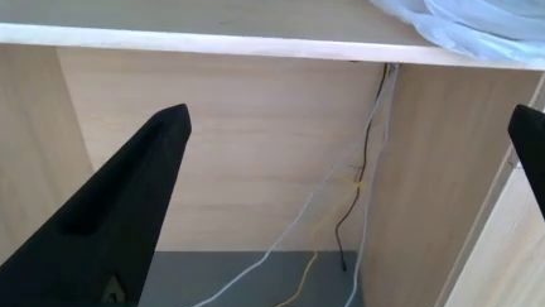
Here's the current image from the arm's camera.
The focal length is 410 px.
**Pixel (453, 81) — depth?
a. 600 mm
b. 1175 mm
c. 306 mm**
a.

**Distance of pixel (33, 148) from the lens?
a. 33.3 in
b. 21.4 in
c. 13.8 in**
a.

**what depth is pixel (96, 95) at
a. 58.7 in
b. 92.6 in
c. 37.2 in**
c.

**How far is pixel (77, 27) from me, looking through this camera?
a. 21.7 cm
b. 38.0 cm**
b.

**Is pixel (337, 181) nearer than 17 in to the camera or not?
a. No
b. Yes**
a.

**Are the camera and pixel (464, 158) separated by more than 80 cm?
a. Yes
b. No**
b.

